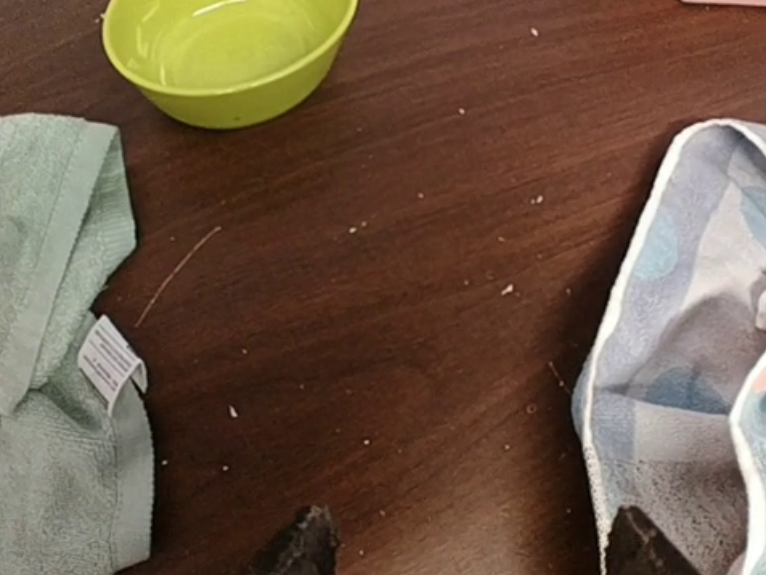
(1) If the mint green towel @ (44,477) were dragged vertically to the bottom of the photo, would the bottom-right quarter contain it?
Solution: no
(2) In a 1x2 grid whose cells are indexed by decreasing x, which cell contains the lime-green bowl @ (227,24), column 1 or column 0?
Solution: column 1
